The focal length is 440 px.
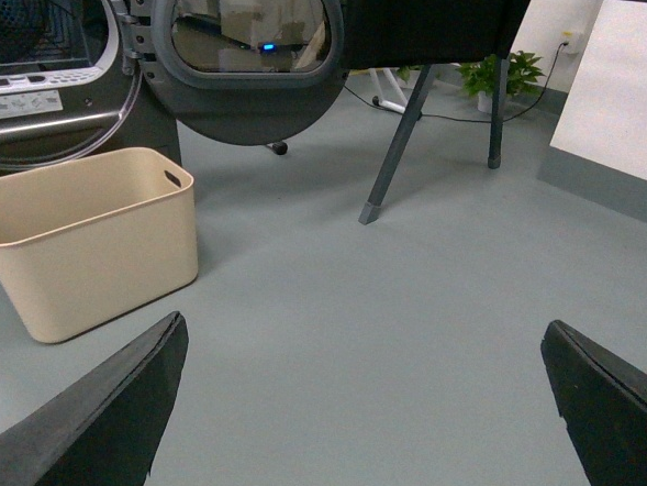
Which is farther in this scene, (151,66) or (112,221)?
(151,66)

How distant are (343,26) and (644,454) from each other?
106.6cm

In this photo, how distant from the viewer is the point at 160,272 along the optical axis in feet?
2.801

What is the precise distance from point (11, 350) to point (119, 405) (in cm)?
89.1

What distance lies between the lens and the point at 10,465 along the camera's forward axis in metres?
0.057

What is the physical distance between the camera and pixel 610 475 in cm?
8.0

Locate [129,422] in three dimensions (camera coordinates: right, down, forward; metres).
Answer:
(-0.034, 0.031, 0.076)

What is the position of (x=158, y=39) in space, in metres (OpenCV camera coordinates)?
(-0.341, -0.422, 0.906)

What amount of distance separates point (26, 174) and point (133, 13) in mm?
390

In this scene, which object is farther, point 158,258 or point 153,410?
point 158,258

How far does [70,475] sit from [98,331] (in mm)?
861

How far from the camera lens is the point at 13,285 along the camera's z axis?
2.326 feet

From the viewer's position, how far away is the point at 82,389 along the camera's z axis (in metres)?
0.072

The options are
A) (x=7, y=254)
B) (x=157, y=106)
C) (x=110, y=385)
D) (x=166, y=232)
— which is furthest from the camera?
(x=157, y=106)

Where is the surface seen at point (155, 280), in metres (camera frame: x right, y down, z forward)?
(-0.328, 0.074, 0.852)

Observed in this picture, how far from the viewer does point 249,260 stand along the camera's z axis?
104.0 centimetres

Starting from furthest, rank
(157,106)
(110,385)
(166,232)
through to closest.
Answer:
(157,106), (166,232), (110,385)

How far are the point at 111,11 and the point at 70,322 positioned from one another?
638 millimetres

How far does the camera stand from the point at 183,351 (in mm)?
101

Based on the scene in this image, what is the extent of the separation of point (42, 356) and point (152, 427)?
840 millimetres

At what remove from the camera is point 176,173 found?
899 mm

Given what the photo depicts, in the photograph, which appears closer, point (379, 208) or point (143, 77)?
point (143, 77)

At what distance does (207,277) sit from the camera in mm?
975
